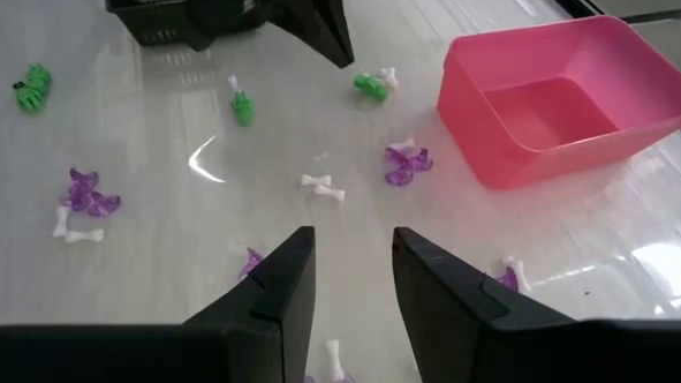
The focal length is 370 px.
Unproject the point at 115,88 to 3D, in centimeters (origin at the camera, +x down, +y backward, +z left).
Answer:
(-9.8, -34.7, 21.4)

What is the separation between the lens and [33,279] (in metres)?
0.25

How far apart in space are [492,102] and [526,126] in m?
0.04

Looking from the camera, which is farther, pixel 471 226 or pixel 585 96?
pixel 585 96

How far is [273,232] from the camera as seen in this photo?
0.934 feet

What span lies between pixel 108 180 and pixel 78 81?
0.13 meters

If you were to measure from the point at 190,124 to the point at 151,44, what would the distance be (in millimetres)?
115

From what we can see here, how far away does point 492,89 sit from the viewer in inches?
15.06

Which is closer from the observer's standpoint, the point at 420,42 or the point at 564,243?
the point at 564,243

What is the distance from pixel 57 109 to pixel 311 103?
0.23 metres

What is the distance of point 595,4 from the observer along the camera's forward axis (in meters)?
0.45

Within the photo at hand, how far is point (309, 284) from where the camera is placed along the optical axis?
0.283 ft

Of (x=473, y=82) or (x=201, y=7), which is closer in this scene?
(x=201, y=7)

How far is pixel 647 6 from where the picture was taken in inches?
85.63

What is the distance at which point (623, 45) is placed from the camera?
0.35 metres

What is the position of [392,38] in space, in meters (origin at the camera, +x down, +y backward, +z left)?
(-0.171, -0.418, -0.058)

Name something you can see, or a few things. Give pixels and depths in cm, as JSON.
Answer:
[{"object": "pink bin", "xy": [549, 100], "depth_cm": 38.3}]

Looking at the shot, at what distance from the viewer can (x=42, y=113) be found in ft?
1.06
